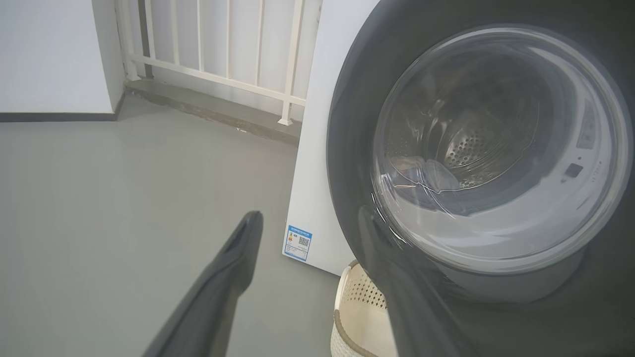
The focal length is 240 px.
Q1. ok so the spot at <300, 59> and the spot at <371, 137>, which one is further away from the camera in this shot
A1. Of the spot at <300, 59> and the spot at <371, 137>, the camera is farther from the spot at <300, 59>.

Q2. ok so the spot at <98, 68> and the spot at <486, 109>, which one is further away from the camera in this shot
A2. Of the spot at <98, 68> and the spot at <486, 109>, the camera is farther from the spot at <98, 68>.

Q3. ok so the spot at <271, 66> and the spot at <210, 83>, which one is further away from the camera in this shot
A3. Of the spot at <271, 66> and the spot at <210, 83>, the camera is farther from the spot at <210, 83>.

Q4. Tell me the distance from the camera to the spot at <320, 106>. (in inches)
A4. The spot at <320, 106> is at a depth of 17.6 inches.

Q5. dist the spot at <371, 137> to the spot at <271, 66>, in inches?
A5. distance from the spot at <371, 137> to the spot at <271, 66> is roughly 35.8 inches

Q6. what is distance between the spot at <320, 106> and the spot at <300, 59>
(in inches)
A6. In the real scene, the spot at <320, 106> and the spot at <300, 59> are separated by 30.8 inches, point to point.

